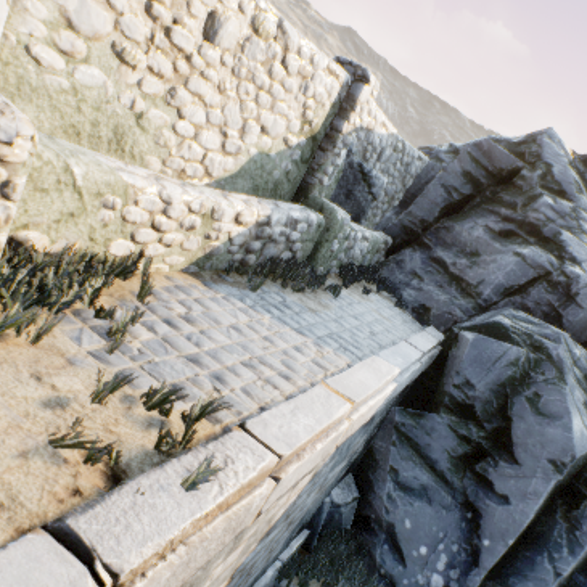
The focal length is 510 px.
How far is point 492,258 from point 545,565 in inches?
216

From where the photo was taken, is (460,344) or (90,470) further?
(460,344)

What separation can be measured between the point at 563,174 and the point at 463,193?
208cm

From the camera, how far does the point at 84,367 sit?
3.43m

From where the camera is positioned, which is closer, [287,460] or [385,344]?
[287,460]

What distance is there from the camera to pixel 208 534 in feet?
8.48

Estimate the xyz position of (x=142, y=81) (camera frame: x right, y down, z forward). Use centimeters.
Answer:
(-139, -197, 528)

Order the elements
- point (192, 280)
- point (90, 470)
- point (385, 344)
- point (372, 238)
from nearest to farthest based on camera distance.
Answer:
point (90, 470)
point (192, 280)
point (385, 344)
point (372, 238)

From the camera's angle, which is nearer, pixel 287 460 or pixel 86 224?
pixel 287 460

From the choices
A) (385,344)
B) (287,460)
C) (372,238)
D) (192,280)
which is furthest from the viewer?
(372,238)

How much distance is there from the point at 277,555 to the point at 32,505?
491cm

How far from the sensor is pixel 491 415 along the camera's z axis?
789cm

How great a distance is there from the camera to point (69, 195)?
413cm

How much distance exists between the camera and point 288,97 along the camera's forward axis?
7.33 metres

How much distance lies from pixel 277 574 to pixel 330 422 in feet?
12.5

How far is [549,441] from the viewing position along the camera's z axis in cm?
727

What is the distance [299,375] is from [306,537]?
3879 mm

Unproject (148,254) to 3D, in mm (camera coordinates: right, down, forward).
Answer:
(-1382, -351, 5285)

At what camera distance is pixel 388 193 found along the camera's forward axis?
42.3 feet

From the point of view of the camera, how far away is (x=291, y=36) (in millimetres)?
6713

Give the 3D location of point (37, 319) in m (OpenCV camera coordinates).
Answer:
(-1.68, 0.19, 3.63)

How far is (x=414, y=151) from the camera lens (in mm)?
12719

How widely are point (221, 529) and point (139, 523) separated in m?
0.55
